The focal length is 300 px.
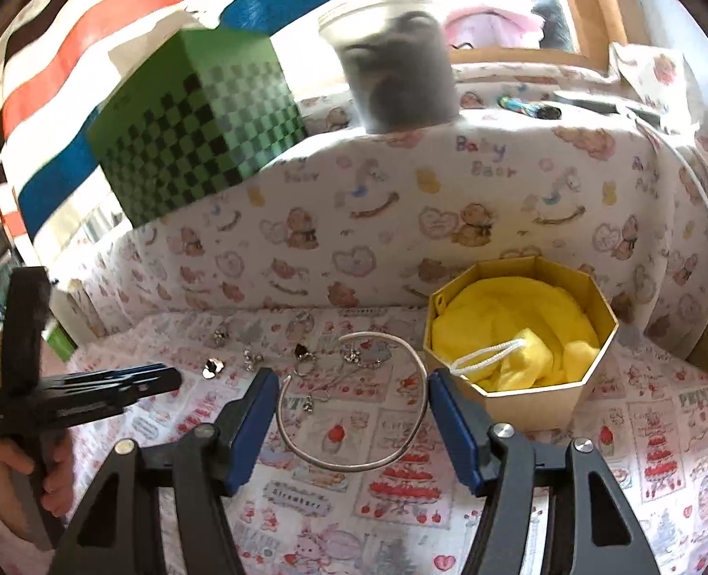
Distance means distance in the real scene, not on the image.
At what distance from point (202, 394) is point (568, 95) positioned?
0.407 metres

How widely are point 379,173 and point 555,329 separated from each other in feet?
0.513

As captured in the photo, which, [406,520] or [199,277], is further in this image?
[199,277]

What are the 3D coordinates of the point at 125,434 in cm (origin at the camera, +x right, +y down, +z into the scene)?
(-23.1, 14.5, 19.9)

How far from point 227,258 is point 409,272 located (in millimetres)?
178

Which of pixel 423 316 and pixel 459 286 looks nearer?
pixel 459 286

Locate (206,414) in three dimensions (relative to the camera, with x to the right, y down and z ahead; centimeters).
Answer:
(-12.5, 10.7, 21.0)

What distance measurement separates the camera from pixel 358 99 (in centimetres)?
18.2

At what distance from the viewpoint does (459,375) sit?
13.5 cm

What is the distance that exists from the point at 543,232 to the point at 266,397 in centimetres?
19.8

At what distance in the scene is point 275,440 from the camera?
178mm

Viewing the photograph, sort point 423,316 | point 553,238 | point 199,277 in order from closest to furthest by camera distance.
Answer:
point 553,238 < point 423,316 < point 199,277

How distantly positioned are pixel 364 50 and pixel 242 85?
0.330ft

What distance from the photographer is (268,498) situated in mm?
142

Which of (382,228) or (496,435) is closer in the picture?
(496,435)

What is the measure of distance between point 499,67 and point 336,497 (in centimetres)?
36.3

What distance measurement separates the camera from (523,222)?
0.175 metres

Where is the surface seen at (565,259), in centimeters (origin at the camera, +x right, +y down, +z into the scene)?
(16.1, -2.3, 18.1)

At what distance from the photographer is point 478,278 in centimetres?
21.3

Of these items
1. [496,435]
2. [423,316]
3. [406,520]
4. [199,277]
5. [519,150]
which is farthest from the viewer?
[199,277]

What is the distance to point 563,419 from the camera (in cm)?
11.6

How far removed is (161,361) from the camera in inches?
10.99

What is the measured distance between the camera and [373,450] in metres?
0.157
